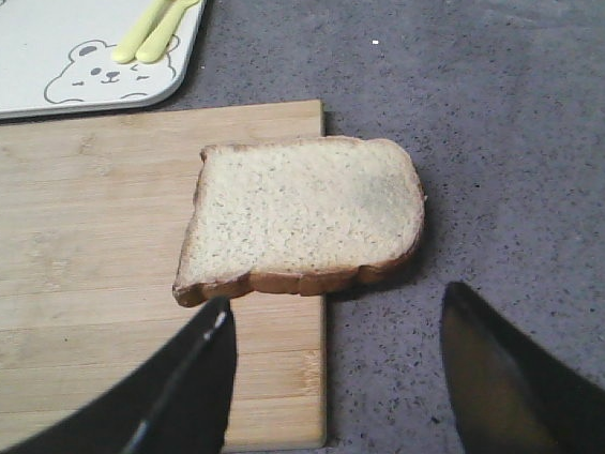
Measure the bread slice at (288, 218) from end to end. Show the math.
True size ≈ 13.5 cm
Endpoints: (189, 226), (423, 208)
Size in pixels = √((423 − 189)² + (226 − 208)²) = 235 px
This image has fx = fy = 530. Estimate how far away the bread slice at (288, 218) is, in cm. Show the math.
Depth = focal length × true size ÷ size in pixels = 530 × 13.5 ÷ 235 = 30.4 cm
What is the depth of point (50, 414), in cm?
26.0
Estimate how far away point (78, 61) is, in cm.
48.3
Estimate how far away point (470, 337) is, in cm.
9.3
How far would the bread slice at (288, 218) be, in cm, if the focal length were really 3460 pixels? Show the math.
Depth = focal length × true size ÷ size in pixels = 3460 × 13.5 ÷ 235 = 198.8 cm
